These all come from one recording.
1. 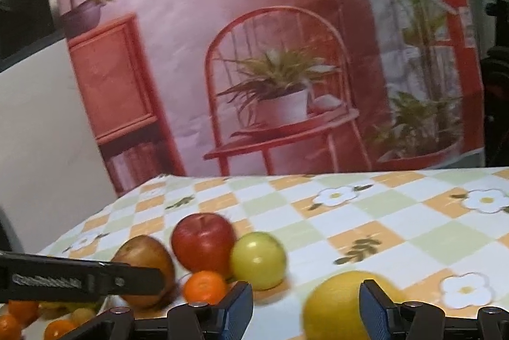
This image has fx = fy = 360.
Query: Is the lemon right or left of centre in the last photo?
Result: Right
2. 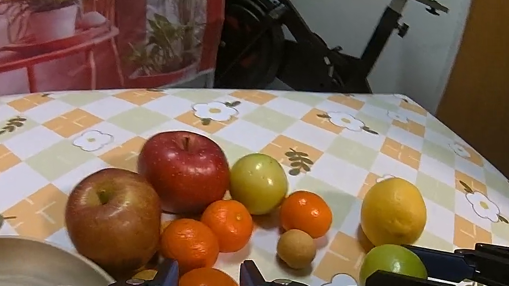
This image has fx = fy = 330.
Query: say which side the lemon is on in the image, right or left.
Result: Right
